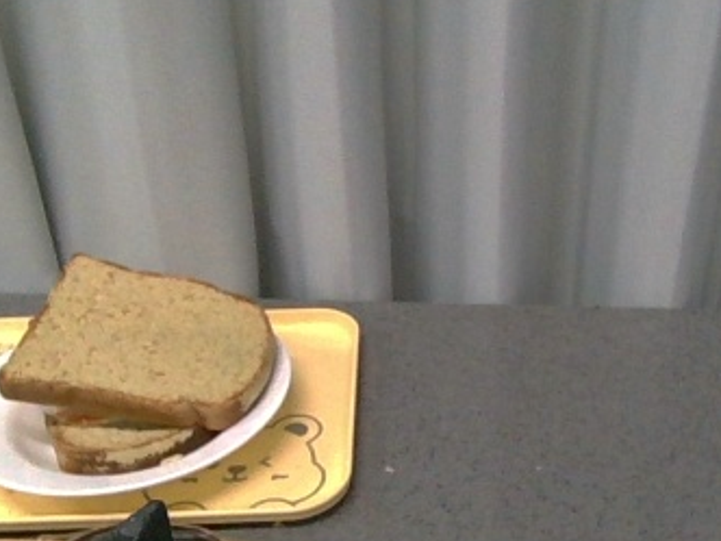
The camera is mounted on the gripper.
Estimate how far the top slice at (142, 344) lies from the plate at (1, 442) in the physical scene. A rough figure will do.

4 inches

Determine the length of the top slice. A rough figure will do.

6 inches

